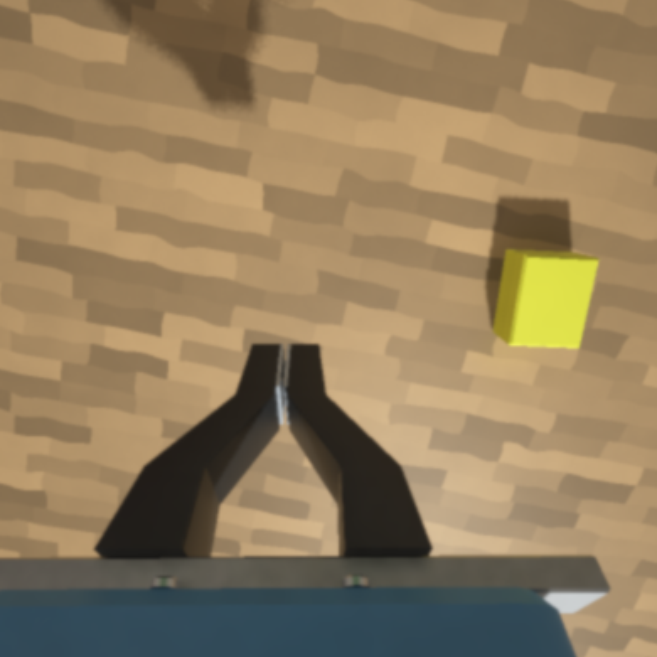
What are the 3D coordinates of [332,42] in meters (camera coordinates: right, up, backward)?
(0.001, 0.129, -0.156)

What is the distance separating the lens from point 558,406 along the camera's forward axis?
221mm

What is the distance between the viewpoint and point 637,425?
22.5cm

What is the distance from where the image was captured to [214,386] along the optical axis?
0.703 feet

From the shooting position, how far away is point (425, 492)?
0.240 metres

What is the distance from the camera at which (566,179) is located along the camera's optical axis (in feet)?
0.583

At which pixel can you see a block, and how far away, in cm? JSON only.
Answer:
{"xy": [544, 297], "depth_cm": 17.7}

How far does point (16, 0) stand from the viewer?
14.9 cm

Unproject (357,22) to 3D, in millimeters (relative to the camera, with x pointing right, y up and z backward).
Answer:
(13, 137, -153)

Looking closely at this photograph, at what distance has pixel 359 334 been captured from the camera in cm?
20.4

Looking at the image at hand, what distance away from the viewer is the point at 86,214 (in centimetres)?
18.1
